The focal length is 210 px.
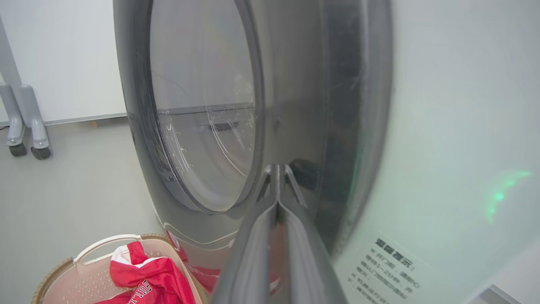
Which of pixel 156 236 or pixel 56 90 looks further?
pixel 56 90

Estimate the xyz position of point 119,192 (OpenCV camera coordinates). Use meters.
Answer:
(-0.484, 0.138, 0.668)

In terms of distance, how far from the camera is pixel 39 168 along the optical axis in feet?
2.235

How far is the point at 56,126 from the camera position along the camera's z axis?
875 millimetres

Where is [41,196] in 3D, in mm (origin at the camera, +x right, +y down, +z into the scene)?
(-674, 140, 589)

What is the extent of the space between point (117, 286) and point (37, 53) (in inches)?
32.53

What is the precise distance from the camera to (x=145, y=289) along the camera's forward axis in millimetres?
352

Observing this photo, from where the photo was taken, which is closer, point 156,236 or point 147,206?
point 156,236

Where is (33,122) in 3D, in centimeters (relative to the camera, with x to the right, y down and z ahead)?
(-82.0, -9.6, 69.1)

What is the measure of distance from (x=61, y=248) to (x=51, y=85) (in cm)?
56.7

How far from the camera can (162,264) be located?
0.380 meters

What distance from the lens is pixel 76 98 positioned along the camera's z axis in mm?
745

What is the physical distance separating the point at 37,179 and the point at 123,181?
0.258 meters

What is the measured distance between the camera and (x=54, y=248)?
47.6cm

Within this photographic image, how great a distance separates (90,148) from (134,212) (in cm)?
41.8

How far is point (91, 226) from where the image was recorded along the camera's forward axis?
54.9 cm

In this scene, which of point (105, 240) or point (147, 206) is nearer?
point (105, 240)

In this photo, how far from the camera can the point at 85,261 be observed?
357mm

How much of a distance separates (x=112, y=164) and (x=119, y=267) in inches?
20.79

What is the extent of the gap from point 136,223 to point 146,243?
22.1cm

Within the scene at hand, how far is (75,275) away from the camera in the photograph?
34.5 centimetres
